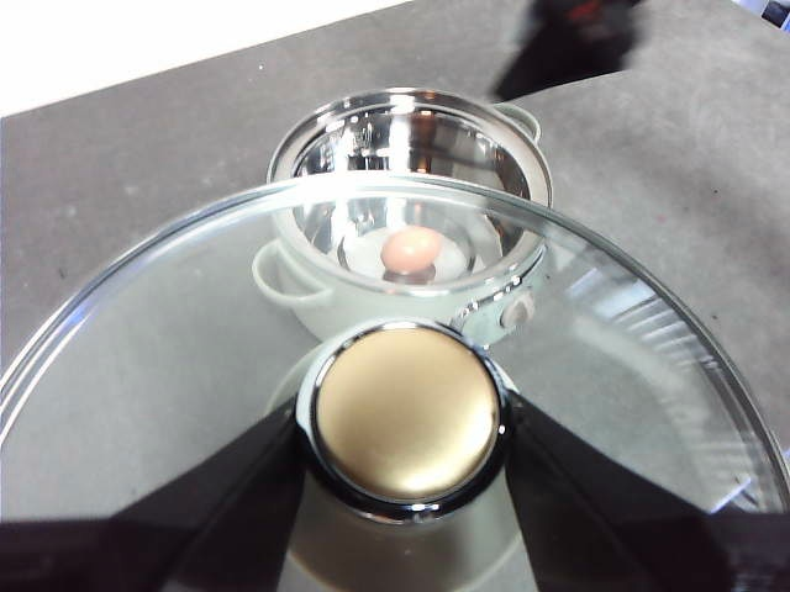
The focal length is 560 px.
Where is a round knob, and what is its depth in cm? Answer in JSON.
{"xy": [407, 403], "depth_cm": 10.6}
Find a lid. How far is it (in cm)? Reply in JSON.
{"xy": [170, 354], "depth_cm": 50.9}
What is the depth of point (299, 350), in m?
0.508
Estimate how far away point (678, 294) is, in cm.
57.6
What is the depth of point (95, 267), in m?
0.566
